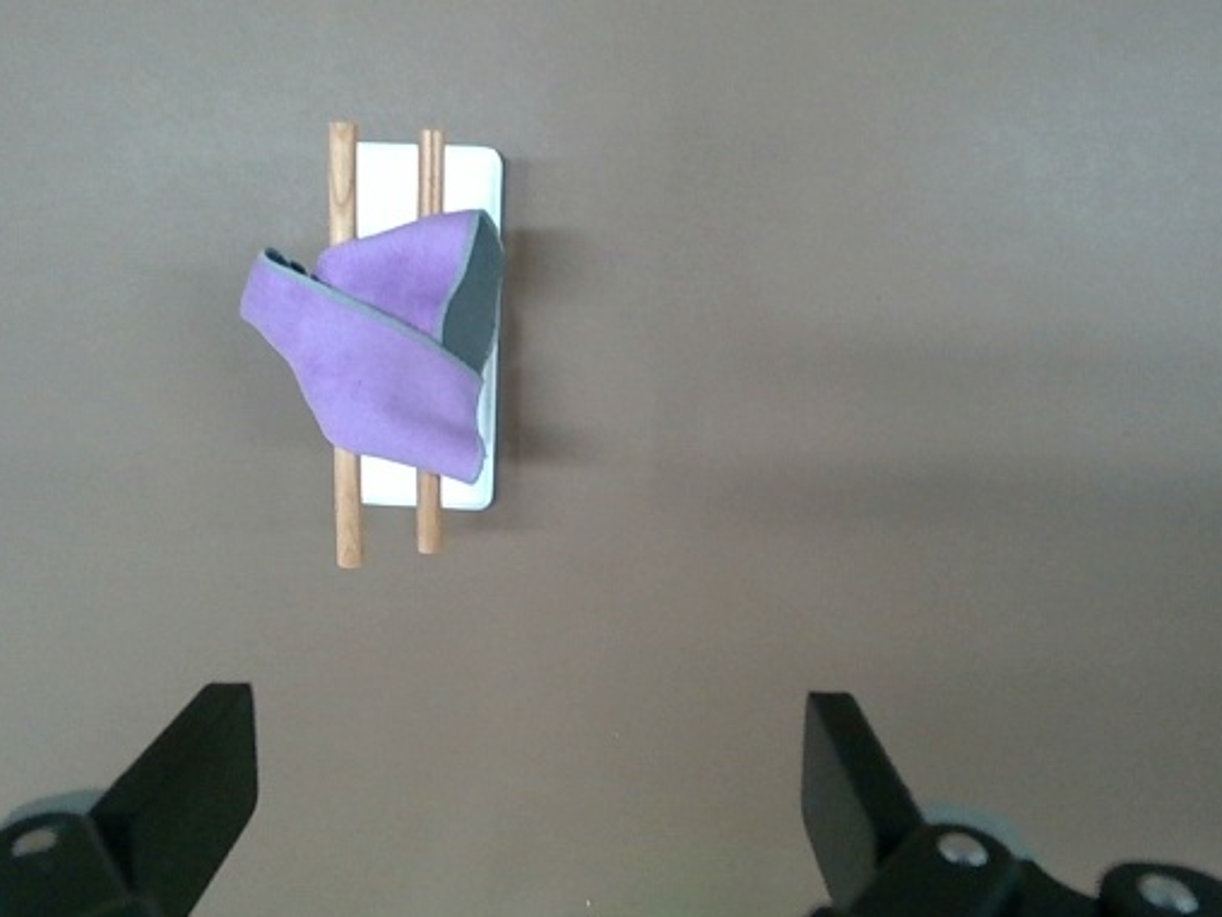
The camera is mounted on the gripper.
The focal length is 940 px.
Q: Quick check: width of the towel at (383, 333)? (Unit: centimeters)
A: approximately 13.3 centimeters
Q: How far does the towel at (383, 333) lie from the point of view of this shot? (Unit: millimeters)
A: approximately 492 millimeters
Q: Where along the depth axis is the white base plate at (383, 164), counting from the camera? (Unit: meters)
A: approximately 0.604 meters
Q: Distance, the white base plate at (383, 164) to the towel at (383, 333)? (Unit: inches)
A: approximately 6.4 inches
